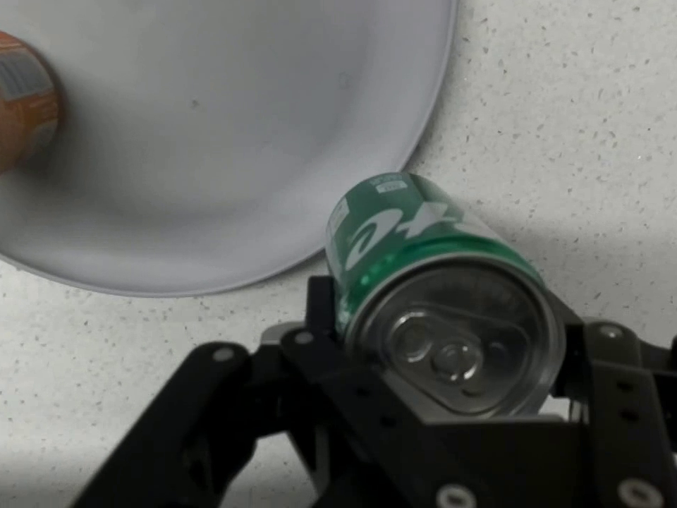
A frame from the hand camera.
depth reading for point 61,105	22.8 centimetres.
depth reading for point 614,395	9.6 centimetres.
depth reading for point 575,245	29.2 centimetres.
